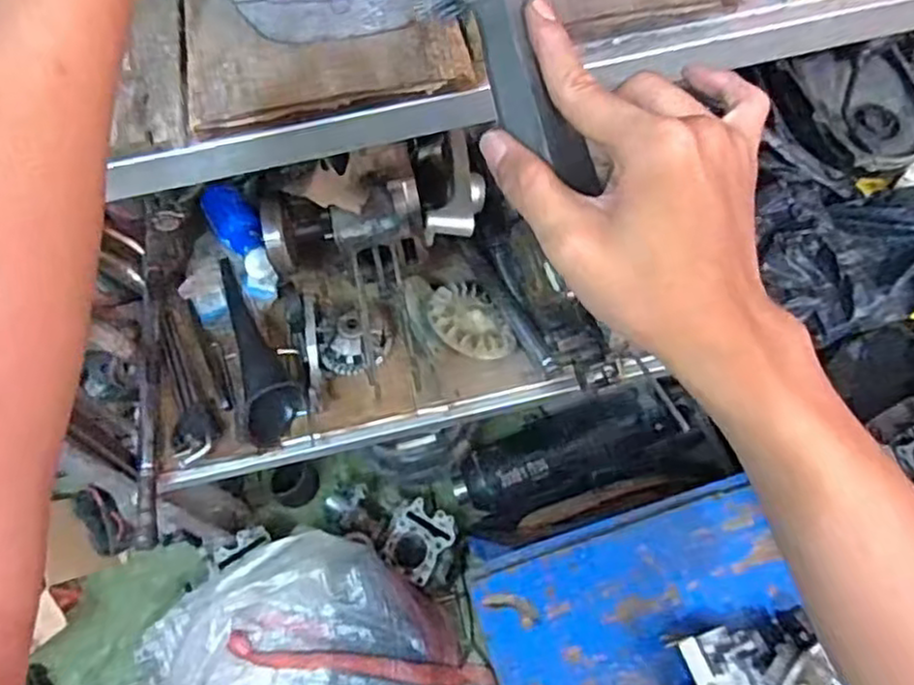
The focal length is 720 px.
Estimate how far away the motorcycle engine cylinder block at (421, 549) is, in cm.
125.5
